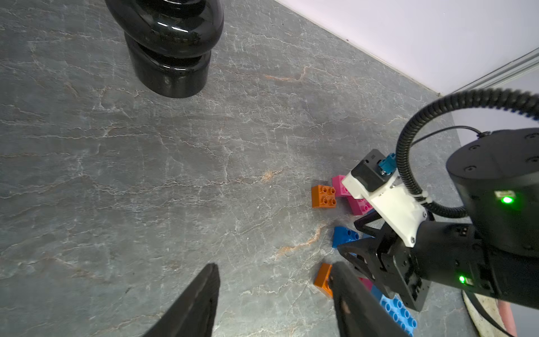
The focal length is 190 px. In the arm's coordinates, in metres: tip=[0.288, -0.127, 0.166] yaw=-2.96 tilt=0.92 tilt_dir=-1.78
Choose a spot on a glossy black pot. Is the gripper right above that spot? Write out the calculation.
Glossy black pot: at (173, 31)
Going straight down, the gripper lands at: (214, 255)
Offset right in the image ≈ -0.074 m
Offset up in the image ≈ 0.186 m
Image right, in the arm's axes = (cos(yaw), sin(yaw)) = (cos(-2.96), sin(-2.96)) = (-0.984, -0.181)
Image up, in the arm's axes = (-sin(yaw), cos(yaw)) = (0.181, -0.984)
Move = offset right × image right + offset up × image up = -0.074 × (-0.984, -0.181) + 0.186 × (0.181, -0.984) = (0.106, -0.170) m
Target = tip + move = (0.288, -0.127) + (0.106, -0.170) = (0.394, -0.297) m
Length of the move = √(0.106² + (-0.170)²) = 0.200 m
Lined up (within 0.02 m)? 0.200 ≥ 0.02, so no
